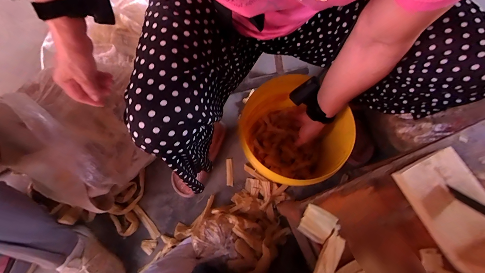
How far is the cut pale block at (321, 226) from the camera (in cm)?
26.6
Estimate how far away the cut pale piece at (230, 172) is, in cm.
69.7
